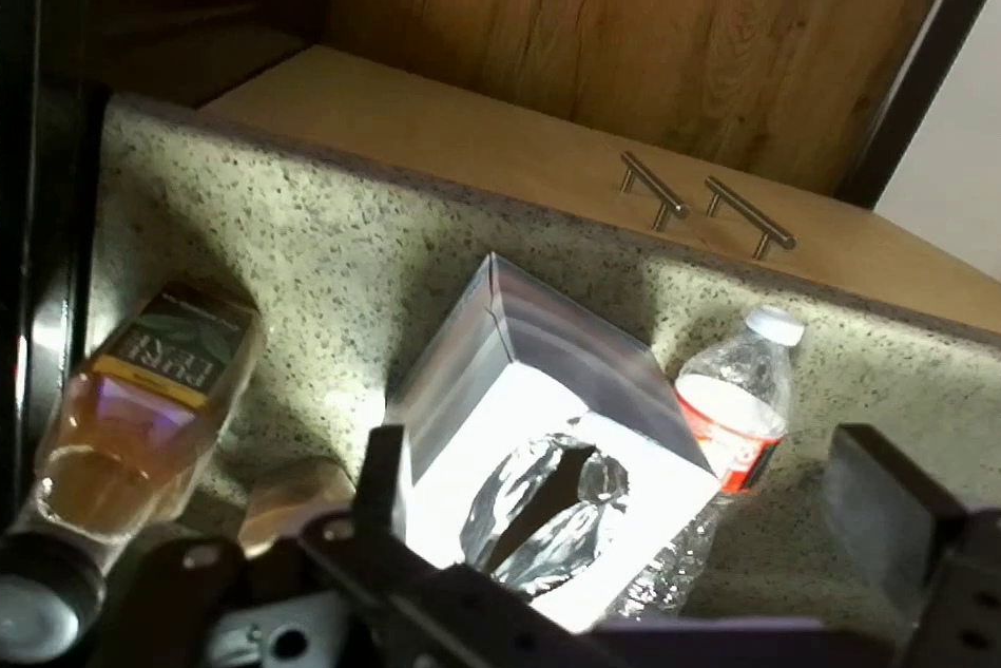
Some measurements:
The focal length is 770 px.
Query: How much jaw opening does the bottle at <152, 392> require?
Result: Around 58 millimeters, I'd say.
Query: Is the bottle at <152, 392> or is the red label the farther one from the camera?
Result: That's the red label.
